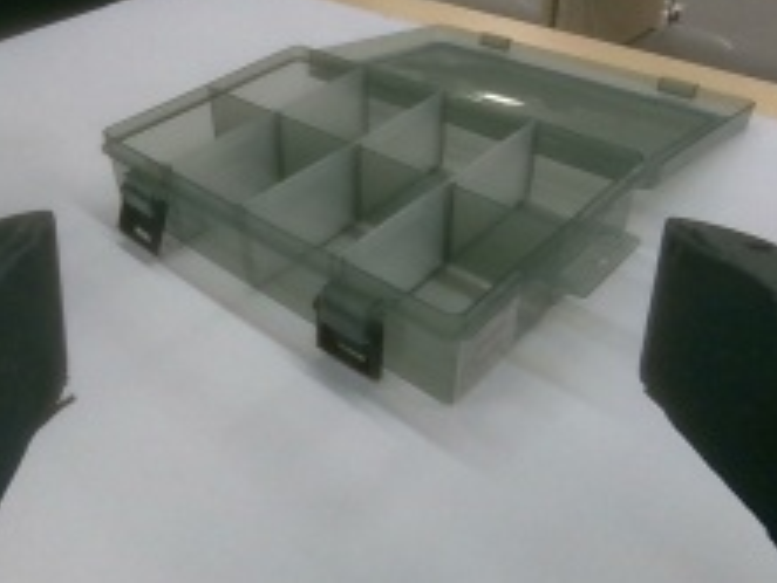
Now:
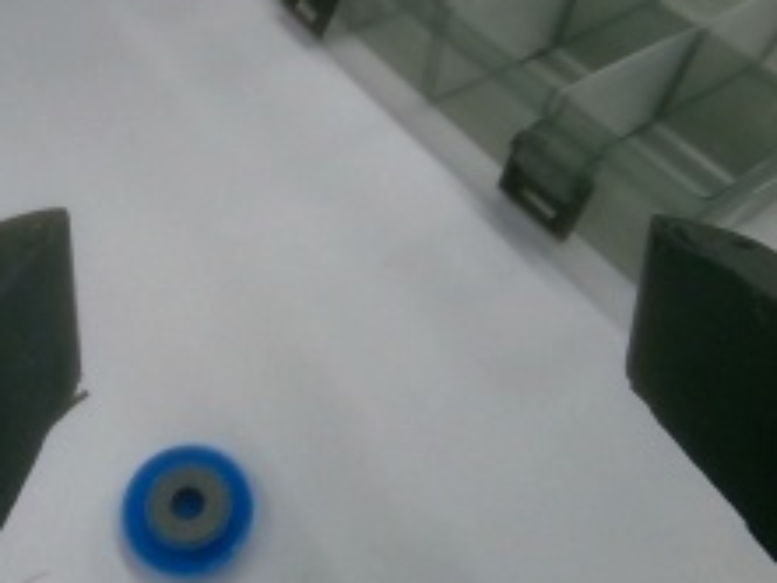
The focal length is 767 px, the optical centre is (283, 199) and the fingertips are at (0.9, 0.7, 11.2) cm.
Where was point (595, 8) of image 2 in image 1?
[380, 184]
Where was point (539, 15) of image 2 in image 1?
[334, 199]
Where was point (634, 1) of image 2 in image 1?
[410, 172]
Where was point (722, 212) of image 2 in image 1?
[481, 321]
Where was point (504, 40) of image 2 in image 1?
[299, 224]
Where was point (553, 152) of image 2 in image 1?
[343, 306]
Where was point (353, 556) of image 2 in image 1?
out of view
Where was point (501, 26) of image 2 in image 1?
[300, 214]
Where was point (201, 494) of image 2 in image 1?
out of view
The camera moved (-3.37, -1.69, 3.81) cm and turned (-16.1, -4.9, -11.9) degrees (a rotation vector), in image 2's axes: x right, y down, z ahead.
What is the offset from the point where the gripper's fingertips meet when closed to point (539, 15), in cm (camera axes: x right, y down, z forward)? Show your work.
In image 1: (334, 199)
Lens distortion: small
Corrected for the turn = (334, 199) rotated by (16.1, 4.9, 11.9) degrees = (426, -4)
Disparity in x = 426 - 539 = -113 px
Pixels from centre = 426 - 283 = 143 px
Depth = (focal length * move right - pixels from centre * move ahead) / disparity = (767 * (-3.37) - 143 * 3.81) / (-113) = (-2584.79 - 544.83) / (-113) = -3129.62 / (-113) = 27.7 cm
Right of the camera = (x - centre x) * depth / focal length = (539 - 283) * 27.7 / 767 = 9.2 cm
Down from the camera = (y - centre y) * depth / focal length = (15 - 199) * 27.7 / 767 = -6.6 cm
From the fingertips = (right, down, depth) - fingertips = (9.2, -6.6, 27.7) - (0.9, 0.7, 11.2) = (8.3, -7.3, 16.5) cm
Would the fingertips close on that exact spot? no
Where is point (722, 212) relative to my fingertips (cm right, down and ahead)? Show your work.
In image 1: (481, 321)
Lens distortion: small
Corrected for the turn = (481, 321) rotated by (16.1, 4.9, 11.9) degrees = (542, 152)
Disparity in x = 542 - 722 = -180 px
Pixels from centre = 542 - 283 = 259 px
Depth = (focal length * move right - pixels from centre * move ahead) / disparity = (767 * (-3.37) - 259 * 3.81) / (-180) = (-2584.79 - 986.79) / (-180) = -3571.58 / (-180) = 19.8 cm
Right of the camera = (x - centre x) * depth / focal length = (722 - 283) * 19.8 / 767 = 11.3 cm
Down from the camera = (y - centre y) * depth / focal length = (212 - 199) * 19.8 / 767 = 0.3 cm
From the fingertips = (right, down, depth) - fingertips = (11.3, 0.3, 19.8) - (0.9, 0.7, 11.2) = (10.4, -0.4, 8.6) cm
Would the fingertips close on that exact spot? no
